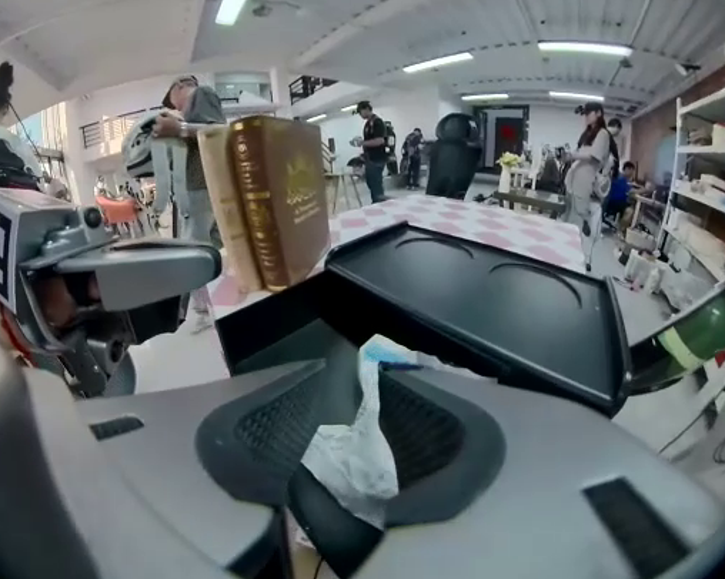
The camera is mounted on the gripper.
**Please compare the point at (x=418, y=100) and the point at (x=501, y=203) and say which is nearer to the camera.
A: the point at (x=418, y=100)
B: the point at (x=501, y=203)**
B

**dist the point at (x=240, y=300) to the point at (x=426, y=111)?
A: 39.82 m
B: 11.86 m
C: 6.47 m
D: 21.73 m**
C

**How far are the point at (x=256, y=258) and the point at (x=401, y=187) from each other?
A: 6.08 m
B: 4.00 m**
A

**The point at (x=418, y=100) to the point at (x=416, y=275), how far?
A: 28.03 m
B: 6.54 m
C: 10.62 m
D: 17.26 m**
B

